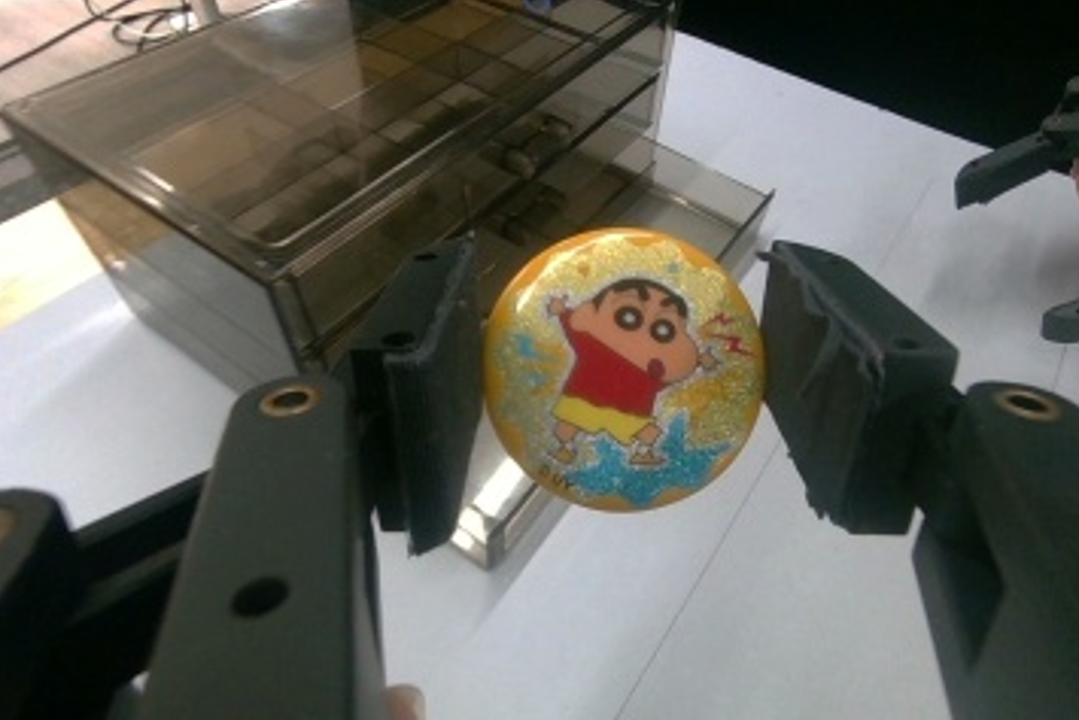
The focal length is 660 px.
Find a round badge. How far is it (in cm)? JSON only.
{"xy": [624, 356], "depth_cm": 9.4}
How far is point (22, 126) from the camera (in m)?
0.211
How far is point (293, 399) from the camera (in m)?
0.078
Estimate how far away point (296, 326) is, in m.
0.188
